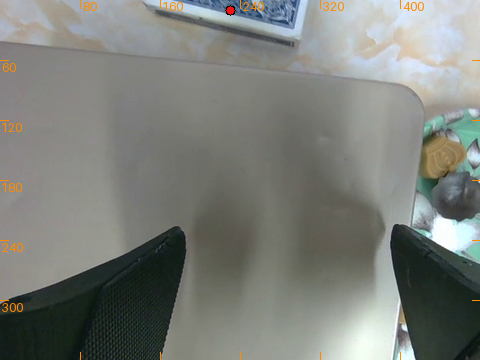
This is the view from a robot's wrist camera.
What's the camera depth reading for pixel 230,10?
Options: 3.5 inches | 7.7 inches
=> 7.7 inches
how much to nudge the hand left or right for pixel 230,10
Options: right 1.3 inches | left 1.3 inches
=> left 1.3 inches
